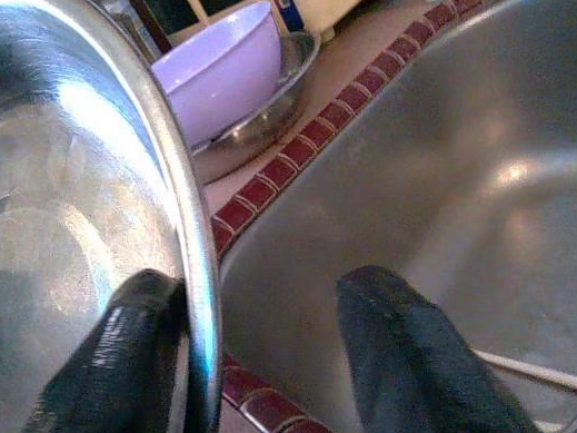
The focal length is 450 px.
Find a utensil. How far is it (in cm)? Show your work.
Pixel: (219, 156)
Edges: (209, 181), (319, 40)
Span in pixels = √((319 − 209)² + (181 − 40)²) = 179 px
Physical span ≈ 11.7 cm
Distance from the camera = focal length × physical span / span in pixels = 450 × 11.7 / 179 = 29.4 cm
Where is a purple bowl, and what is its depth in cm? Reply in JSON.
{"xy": [219, 76], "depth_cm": 26.4}
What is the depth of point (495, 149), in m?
0.332
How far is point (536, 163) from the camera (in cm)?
32.9
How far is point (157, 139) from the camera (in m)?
0.077
